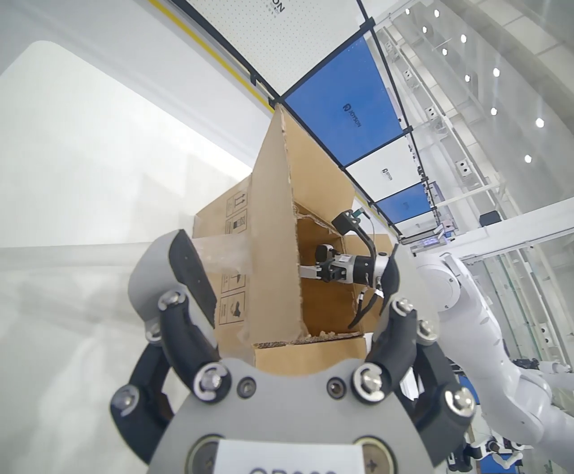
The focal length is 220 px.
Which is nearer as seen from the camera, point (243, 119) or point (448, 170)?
point (243, 119)

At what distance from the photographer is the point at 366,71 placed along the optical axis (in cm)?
208.9

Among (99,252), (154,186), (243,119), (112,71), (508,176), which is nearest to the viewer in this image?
(99,252)

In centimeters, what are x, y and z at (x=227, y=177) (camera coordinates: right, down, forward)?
(-15.8, -14.3, 51.5)

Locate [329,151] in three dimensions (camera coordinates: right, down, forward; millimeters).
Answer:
(511, -1208, 3015)

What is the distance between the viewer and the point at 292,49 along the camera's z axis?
187.2cm

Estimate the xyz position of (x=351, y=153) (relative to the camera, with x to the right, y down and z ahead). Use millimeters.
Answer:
(838, -1208, 3078)

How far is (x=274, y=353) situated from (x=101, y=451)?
0.220m

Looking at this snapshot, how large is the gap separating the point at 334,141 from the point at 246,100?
1.346m

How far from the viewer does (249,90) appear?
2037 mm

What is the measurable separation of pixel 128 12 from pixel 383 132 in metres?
2.748

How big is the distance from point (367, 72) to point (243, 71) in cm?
124.7

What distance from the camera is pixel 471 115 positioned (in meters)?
5.162

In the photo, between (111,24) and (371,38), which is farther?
(371,38)

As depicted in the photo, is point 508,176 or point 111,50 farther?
point 508,176

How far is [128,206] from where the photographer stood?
1.048 ft

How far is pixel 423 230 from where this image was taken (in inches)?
220.33

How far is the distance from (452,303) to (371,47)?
2.500 m

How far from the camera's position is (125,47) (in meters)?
1.114

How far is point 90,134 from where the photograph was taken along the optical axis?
0.998 feet

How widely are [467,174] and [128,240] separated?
6.955 m

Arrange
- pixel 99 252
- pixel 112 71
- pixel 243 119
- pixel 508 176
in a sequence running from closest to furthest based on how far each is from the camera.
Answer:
pixel 99 252 < pixel 112 71 < pixel 243 119 < pixel 508 176

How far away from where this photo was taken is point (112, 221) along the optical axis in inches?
11.63
